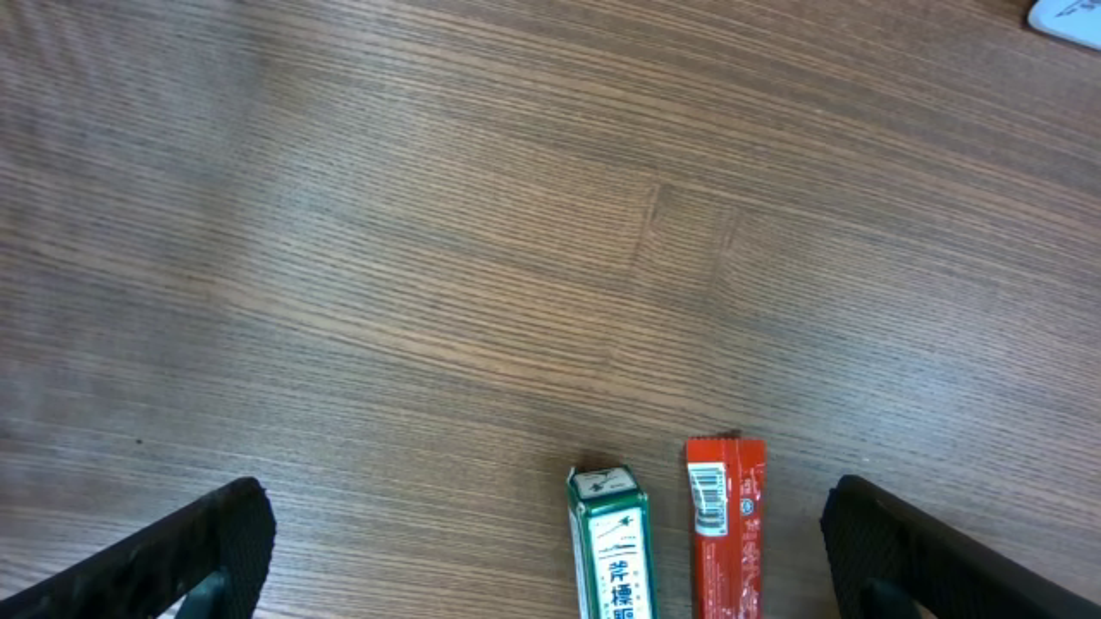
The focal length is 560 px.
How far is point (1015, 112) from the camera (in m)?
0.251
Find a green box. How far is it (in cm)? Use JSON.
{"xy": [609, 504], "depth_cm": 22.2}
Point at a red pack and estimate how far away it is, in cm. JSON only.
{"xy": [725, 458], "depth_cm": 24.7}
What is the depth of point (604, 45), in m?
0.229
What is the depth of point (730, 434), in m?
0.253
